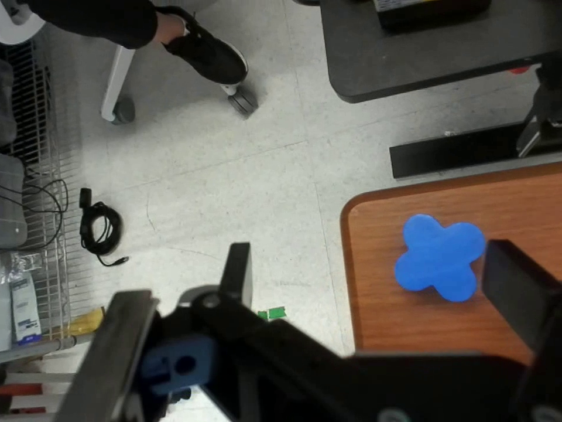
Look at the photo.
the depth at the spot at pixel (58, 216)? Tell me briefly.
Answer:
Maybe 120.1 cm.
Say the depth of the blue block at (439, 256). Tell me briefly.
Answer:
Depth: 19.9 cm.
